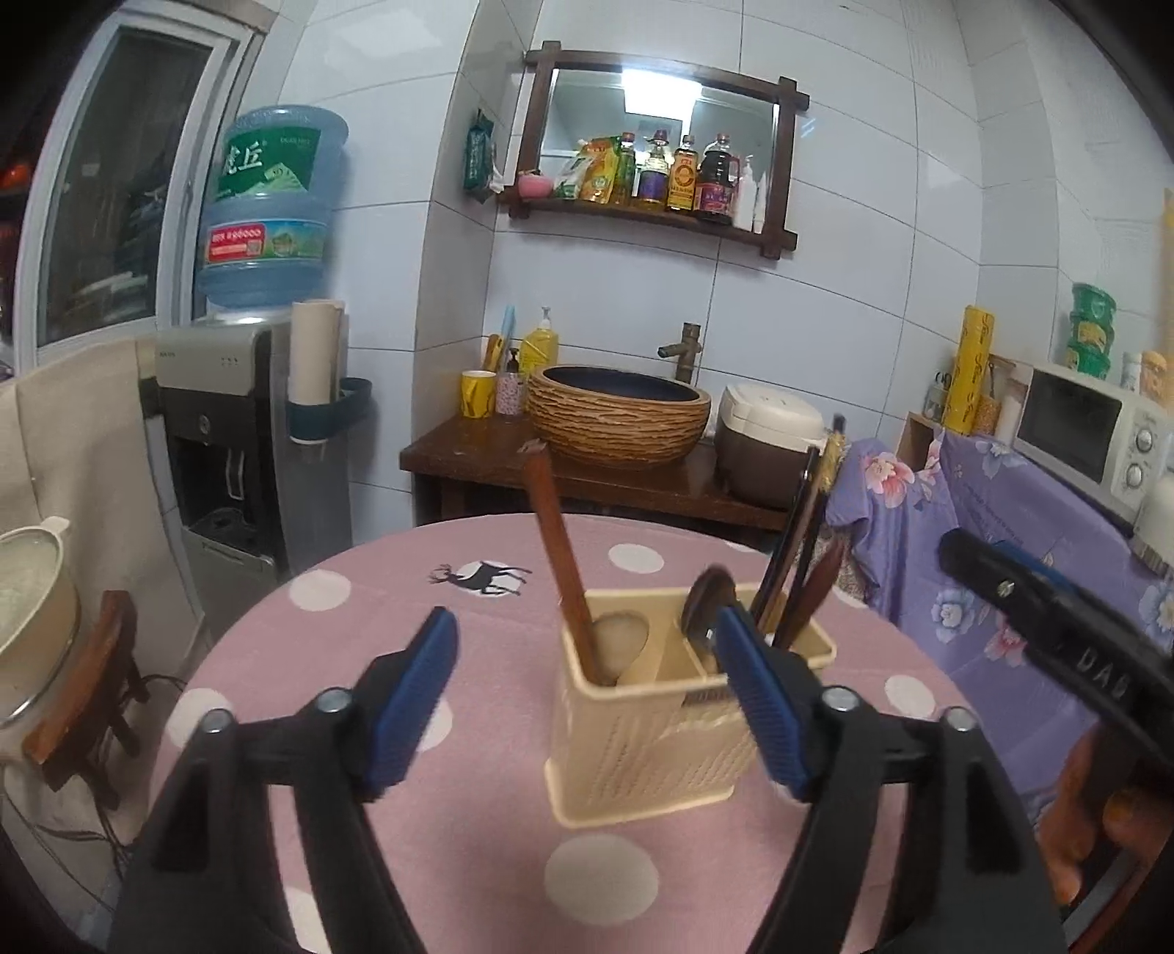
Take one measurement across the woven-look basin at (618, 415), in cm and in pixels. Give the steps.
True span ≈ 36.9 cm
Edges: (521, 403), (702, 433)
Span in pixels = √((702 - 521)² + (433 - 403)²) = 183 px
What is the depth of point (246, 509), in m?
0.665
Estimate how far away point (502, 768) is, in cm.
27.4
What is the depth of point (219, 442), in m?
0.592
